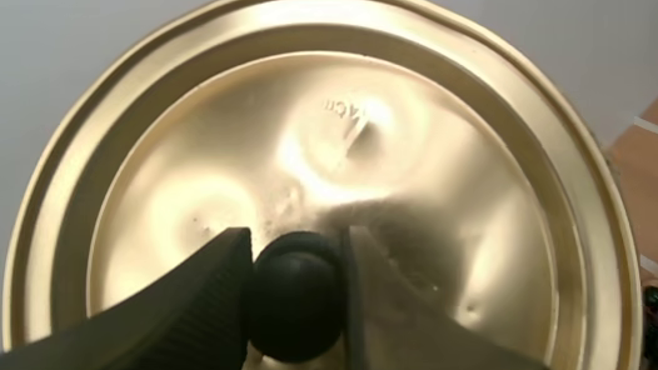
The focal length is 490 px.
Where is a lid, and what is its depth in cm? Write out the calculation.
Pixel: (319, 106)
Edges: (46, 148), (627, 224)
Size in the image = sqrt((627 - 46)^2 + (224 - 148)^2) = 586 px
Actual size ≈ 16.1 cm
Depth = focal length * actual size / size in the image = 490 * 16.1 / 586 = 13.5 cm
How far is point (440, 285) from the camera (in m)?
0.133
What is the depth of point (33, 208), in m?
0.139
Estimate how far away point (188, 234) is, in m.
0.140
